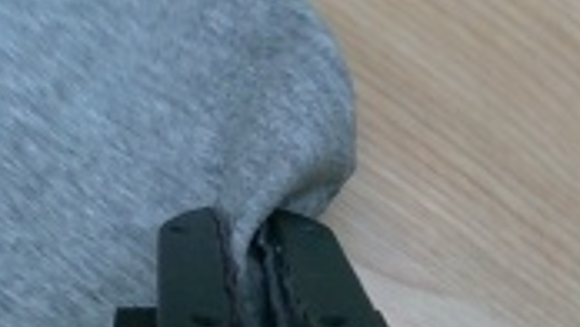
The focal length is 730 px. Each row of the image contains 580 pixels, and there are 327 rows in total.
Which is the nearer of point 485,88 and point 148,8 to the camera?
point 148,8

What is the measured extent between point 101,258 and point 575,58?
0.307 feet

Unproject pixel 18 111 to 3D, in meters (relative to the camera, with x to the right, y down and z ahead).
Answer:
(-0.037, -0.007, 0.095)

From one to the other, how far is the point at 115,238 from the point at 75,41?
0.030 metres

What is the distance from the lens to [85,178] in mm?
94

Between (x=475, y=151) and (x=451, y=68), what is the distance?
0.016m

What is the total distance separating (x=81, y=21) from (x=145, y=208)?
30mm

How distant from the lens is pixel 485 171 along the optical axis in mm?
129

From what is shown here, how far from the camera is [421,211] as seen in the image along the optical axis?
0.124m

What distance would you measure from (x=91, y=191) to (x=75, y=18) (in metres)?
0.027

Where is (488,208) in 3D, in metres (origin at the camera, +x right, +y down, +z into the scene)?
(0.032, 0.008, 0.126)

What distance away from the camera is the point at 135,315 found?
84 mm

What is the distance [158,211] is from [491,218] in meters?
0.059

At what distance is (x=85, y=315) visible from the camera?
0.088 meters

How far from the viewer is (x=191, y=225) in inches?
3.62

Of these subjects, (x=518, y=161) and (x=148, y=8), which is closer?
(x=148, y=8)

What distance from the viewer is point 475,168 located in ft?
0.422

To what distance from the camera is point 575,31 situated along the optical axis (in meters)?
0.141

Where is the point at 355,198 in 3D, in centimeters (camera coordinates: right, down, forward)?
(1.0, 0.6, 12.4)

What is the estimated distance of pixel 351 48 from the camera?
13.4 cm
